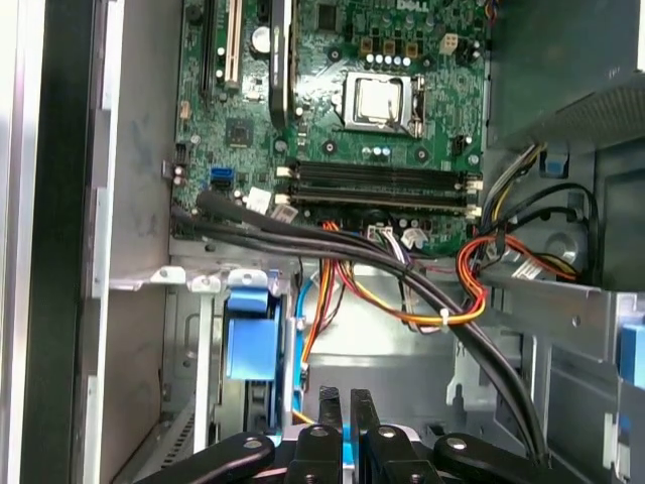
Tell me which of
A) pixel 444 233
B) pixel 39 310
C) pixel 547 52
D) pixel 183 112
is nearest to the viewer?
pixel 39 310

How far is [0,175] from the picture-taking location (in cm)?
31.5

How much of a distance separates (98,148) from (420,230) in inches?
8.61

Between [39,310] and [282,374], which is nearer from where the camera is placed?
[39,310]

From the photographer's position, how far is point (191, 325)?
32.1 centimetres

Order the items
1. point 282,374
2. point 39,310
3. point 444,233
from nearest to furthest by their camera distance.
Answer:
1. point 39,310
2. point 282,374
3. point 444,233

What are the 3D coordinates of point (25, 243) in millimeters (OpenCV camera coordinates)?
(-240, -3, 318)

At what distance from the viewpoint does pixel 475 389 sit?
0.924 feet

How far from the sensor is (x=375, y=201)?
11.42 inches

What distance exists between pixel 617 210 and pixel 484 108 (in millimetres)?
134

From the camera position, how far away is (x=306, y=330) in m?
0.32

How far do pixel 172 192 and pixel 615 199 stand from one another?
354mm

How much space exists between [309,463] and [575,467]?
0.591 feet

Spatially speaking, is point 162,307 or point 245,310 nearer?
point 245,310

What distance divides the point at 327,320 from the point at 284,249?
0.11 metres

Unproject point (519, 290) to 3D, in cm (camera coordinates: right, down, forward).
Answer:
(13.0, 2.9, 26.3)

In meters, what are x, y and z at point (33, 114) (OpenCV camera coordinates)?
(-0.234, -0.107, 0.318)

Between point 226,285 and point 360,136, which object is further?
point 360,136

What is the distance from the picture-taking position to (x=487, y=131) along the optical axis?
33.5 centimetres

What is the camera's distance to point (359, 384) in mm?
333

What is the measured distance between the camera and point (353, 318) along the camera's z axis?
0.33 m

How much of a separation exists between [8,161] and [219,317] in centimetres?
26.7

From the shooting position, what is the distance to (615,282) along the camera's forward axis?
1.031ft
